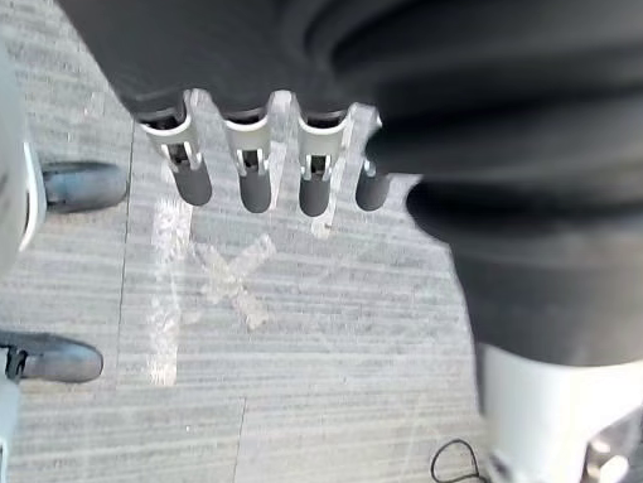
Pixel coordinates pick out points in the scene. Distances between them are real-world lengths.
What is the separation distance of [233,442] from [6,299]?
1.532ft

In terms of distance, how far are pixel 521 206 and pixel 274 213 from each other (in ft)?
2.12

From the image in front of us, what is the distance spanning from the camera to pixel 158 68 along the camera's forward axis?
0.08m

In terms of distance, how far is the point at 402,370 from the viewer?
0.91m

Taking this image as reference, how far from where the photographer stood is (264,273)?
28.02 inches

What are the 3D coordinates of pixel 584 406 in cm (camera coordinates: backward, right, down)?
(-8.7, 5.9, 3.7)

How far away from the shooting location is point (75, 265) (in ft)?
1.88

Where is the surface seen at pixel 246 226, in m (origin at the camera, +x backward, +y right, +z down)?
(-0.684, -0.136, -0.028)

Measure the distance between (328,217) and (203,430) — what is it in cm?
47.4

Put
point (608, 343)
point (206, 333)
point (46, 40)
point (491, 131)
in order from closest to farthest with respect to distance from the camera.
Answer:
point (491, 131) < point (608, 343) < point (46, 40) < point (206, 333)

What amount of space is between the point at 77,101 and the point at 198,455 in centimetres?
64.5

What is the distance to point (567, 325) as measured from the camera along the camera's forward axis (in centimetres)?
8.0

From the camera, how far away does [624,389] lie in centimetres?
8.0

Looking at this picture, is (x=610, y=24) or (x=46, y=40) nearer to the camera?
(x=610, y=24)

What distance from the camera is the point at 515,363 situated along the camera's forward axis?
87mm

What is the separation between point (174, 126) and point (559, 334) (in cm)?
12.5

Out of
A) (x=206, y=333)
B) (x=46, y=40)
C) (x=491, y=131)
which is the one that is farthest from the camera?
(x=206, y=333)

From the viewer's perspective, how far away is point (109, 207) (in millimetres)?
579

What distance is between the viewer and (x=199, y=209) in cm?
64.4

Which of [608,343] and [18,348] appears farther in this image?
[18,348]

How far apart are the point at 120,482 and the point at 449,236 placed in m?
0.82

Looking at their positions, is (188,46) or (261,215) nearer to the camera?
(188,46)

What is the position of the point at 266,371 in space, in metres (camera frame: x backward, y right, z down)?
(-0.743, -0.109, 0.258)
